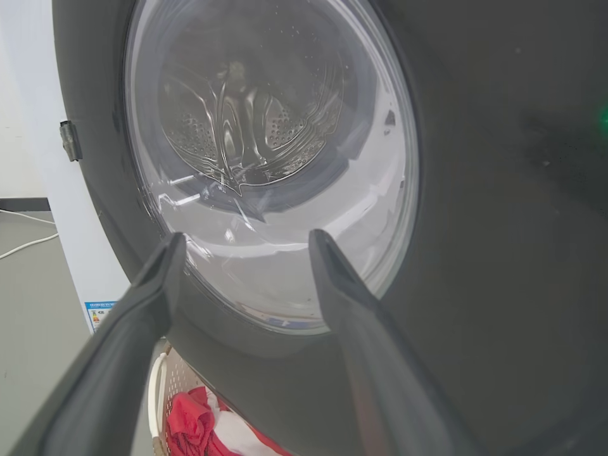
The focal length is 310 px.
Operator: Pixel <83, 278> closer than 80 centimeters to the lens?
Robot: yes
Operator: quick check: pixel <86, 313> or pixel <66, 161> closer to cam?
Robot: pixel <66, 161>
Operator: How far away does pixel <38, 133> sit from the point where this was shot, in centimeters?
Robot: roughly 34 centimeters
Operator: Depth reading at pixel <38, 344>, in centimeters?
Robot: roughly 57 centimeters
Operator: Estimate how far pixel <66, 161> lies from pixel <62, 172> in the physical scene. [centimeters]
Robot: roughly 2 centimeters
